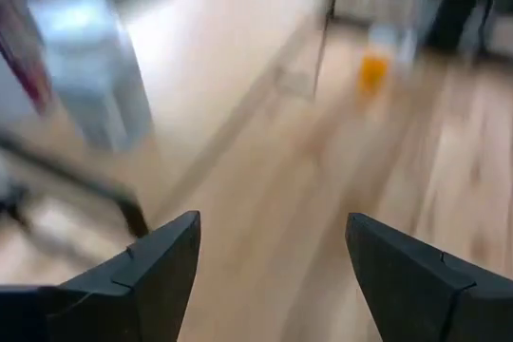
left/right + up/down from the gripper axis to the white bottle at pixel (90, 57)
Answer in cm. left 11.8 / up 5.8
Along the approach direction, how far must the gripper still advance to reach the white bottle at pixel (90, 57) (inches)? 4.8
